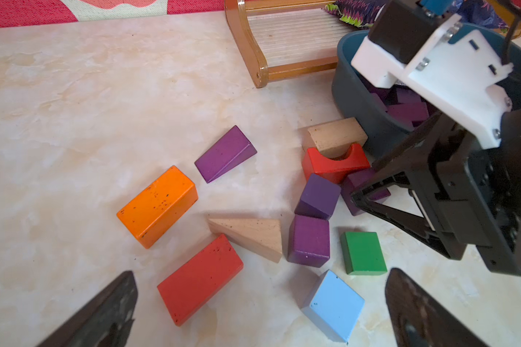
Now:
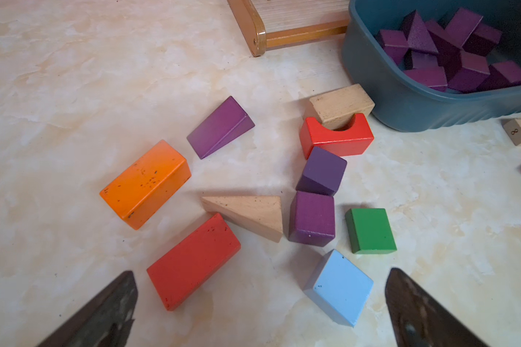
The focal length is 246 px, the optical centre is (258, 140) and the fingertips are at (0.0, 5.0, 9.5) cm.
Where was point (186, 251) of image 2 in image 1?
[194, 269]
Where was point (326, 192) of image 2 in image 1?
[322, 216]
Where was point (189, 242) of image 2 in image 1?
[196, 261]
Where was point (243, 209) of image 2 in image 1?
[246, 231]
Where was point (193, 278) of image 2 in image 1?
[199, 295]
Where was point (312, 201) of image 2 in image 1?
[309, 224]
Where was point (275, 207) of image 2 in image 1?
[275, 230]
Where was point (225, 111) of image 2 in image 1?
[230, 139]
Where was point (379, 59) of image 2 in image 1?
[362, 96]
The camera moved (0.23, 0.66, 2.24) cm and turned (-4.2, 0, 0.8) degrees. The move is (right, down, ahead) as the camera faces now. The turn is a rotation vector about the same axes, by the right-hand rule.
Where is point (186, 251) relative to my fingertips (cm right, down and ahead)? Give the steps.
In image 1: (194, 269)
Lens distortion: small, but non-square pixels can throw off triangulation
Depth ≈ 17.5 cm
Right of the camera ≈ -5.1 cm
Down from the camera ≈ 7.3 cm
From the fingertips = (right, down, depth) − fingertips = (-5.1, 7.3, 17.5) − (0.0, 5.0, 9.5) = (-5.1, 2.3, 8.0) cm
If I closed now, would that point be between the fingertips? no
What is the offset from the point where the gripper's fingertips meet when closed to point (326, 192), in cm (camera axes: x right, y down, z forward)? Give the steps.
In image 1: (322, 216)
Lens distortion: small
With the camera's turn undone = (322, 216) rotated by (4.2, 0, -0.8) degrees = (322, 196)
Shift in x = 322 − 326 = -4 px, too small to triangulate
Depth ≈ 19.5 cm
Right of the camera ≈ 5.4 cm
Down from the camera ≈ 3.8 cm
From the fingertips = (right, down, depth) − fingertips = (5.4, 3.8, 19.5) − (0.0, 5.0, 9.5) = (5.4, -1.2, 10.0) cm
If I closed now, would that point be between the fingertips? no
